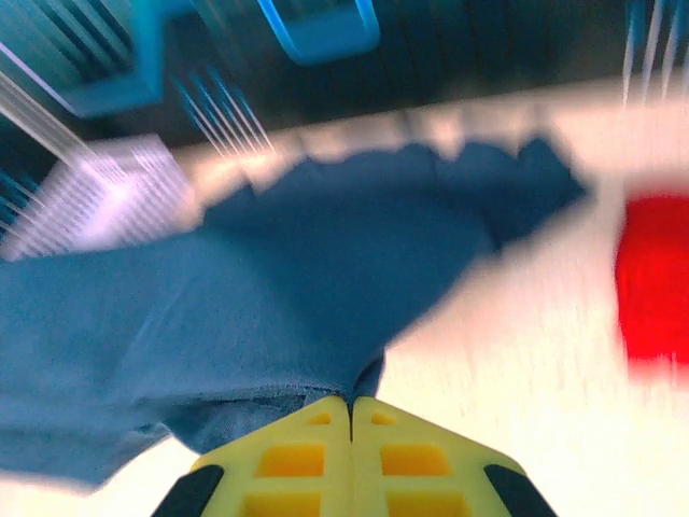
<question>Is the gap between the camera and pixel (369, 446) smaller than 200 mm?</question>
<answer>Yes.</answer>
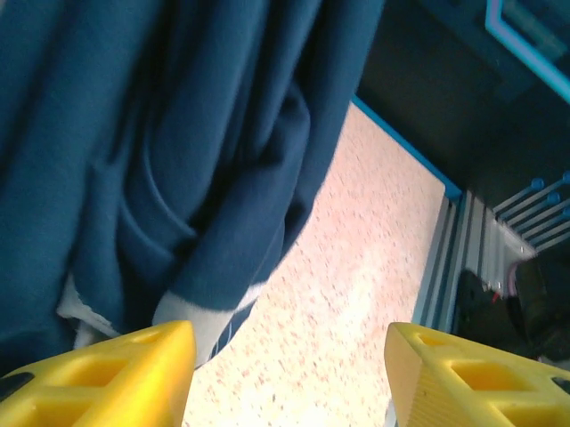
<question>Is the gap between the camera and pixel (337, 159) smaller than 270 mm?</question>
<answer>No.</answer>
